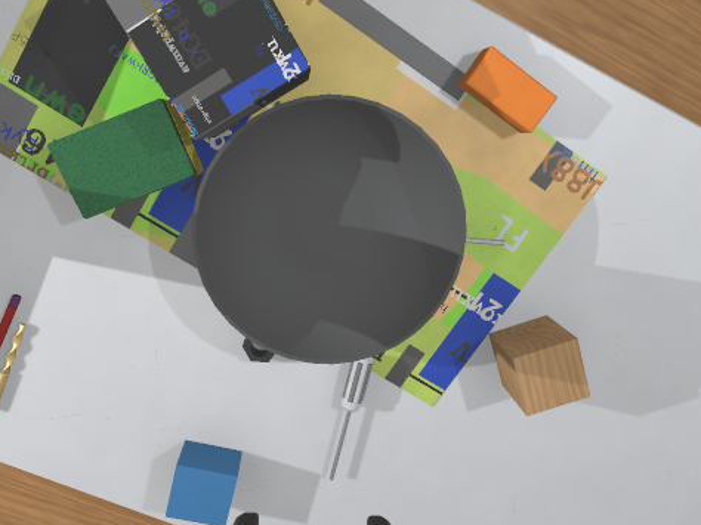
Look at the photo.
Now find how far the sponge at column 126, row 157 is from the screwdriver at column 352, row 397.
Approximately 25.8 centimetres.
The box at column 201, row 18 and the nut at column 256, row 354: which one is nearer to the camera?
The box is nearer the lens.
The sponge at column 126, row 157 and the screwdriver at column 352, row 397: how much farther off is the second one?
About 8.4 centimetres.
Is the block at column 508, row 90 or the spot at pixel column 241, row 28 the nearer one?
Closer: the spot at pixel column 241, row 28
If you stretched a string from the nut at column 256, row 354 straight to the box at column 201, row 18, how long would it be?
That's roughly 25.6 centimetres.
